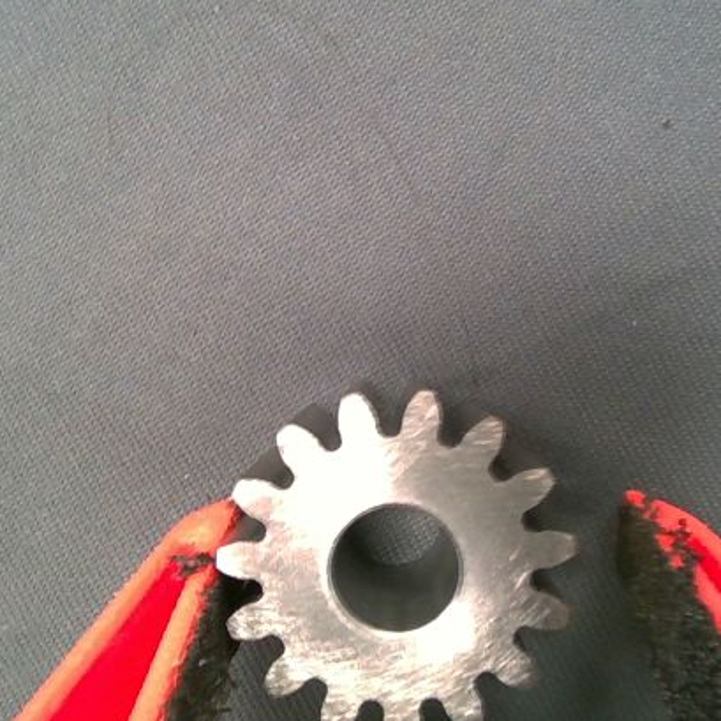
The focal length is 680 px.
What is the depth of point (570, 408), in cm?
10.3
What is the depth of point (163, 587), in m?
0.073
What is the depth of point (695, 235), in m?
0.102
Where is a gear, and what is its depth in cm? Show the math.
Position in the image: (406, 635)
Edges: (277, 444), (509, 685)
Size in pixels = √((509 − 277)² + (685 − 444)²) = 335 px
Real size ≈ 3.8 cm
Distance = focal length × real size ÷ size in pixels = 680 × 3.8 ÷ 335 = 7.7 cm
